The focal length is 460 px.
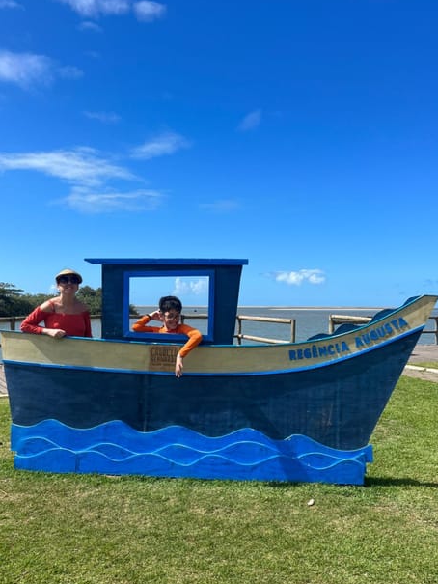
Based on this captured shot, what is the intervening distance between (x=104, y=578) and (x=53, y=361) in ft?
6.82

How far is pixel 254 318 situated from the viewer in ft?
34.1

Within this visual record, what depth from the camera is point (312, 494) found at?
378 centimetres

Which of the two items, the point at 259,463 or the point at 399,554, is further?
the point at 259,463

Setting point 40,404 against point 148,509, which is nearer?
point 148,509

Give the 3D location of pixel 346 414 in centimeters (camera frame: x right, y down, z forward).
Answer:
(112, 108, 399)

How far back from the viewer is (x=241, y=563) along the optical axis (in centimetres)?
278

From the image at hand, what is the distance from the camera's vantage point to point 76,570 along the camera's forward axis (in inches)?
105

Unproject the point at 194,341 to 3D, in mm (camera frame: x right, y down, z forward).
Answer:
(-214, 429, 3947)

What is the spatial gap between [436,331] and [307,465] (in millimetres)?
15817

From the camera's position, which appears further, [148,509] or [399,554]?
[148,509]

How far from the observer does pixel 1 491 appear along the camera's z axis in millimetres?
3744

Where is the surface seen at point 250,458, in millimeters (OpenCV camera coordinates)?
(279, 1488, 4047)

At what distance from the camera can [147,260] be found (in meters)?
4.25

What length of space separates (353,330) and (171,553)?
7.34 feet

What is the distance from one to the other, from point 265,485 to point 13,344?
8.66 feet

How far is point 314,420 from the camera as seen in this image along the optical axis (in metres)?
4.02

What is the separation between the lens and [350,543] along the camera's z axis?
3.04m

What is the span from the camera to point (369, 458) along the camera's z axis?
404 cm

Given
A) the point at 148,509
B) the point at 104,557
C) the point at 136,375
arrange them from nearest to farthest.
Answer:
the point at 104,557 → the point at 148,509 → the point at 136,375

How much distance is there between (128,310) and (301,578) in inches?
103

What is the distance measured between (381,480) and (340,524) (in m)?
1.09

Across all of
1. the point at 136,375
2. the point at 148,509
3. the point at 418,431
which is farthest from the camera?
the point at 418,431
